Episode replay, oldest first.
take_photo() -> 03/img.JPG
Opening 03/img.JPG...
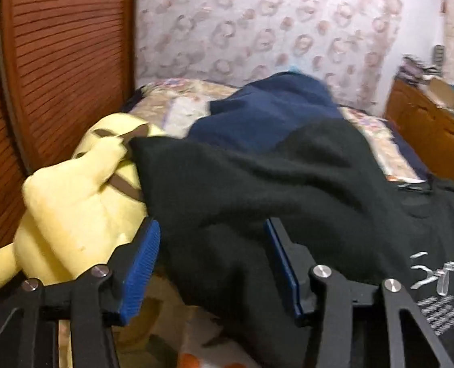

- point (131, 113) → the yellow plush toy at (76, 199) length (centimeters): 64.5
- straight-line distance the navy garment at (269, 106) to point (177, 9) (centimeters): 179.2
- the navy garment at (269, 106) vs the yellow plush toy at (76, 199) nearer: navy garment
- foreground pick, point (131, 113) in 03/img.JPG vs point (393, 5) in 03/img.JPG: point (131, 113) in 03/img.JPG
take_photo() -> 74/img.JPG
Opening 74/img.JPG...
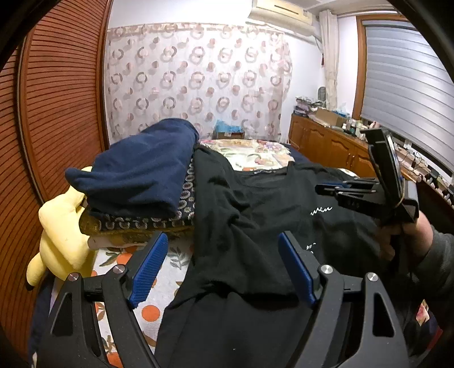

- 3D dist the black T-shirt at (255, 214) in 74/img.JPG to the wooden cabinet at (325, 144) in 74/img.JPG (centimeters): 167.8
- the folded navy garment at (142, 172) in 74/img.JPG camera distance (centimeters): 20.0
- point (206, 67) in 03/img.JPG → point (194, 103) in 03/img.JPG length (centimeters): 96.7
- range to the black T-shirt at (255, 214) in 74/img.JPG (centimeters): 26.4
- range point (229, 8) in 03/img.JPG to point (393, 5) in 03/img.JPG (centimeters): 137.1
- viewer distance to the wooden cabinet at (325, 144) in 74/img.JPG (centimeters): 151.7
